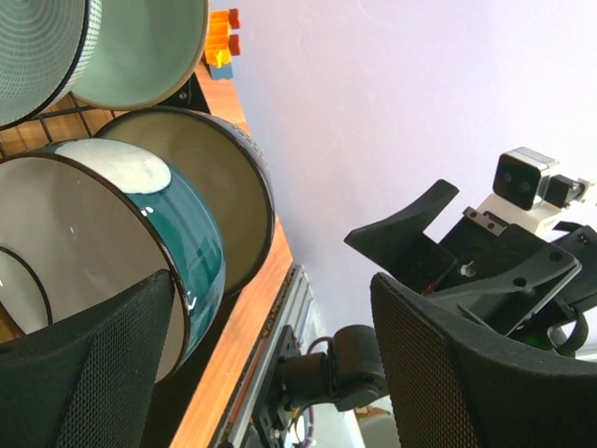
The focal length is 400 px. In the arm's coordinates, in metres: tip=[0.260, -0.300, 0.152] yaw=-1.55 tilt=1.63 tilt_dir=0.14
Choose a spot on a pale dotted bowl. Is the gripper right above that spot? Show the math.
Pale dotted bowl: at (2, 50)
Going straight down, the gripper lands at: (203, 296)
Error right in the image ~ -0.098 m
Error up in the image ~ 0.080 m
Image right, in the arm's axes = (cos(yaw), sin(yaw)) = (cos(-1.55), sin(-1.55)) = (0.021, -1.000)
Image up, in the arm's axes = (-sin(yaw), cos(yaw)) = (1.000, 0.021)
Move = error right * image right + error up * image up = -0.098 * (0.021, -1.000) + 0.080 * (1.000, 0.021) = (0.078, 0.100) m
Goal = tip + move = (0.260, -0.300) + (0.078, 0.100) = (0.338, -0.200) m
Length of the move = sqrt(0.078**2 + 0.100**2) = 0.127 m
Lined up (within 0.02 m)? 0.127 >= 0.02, so no
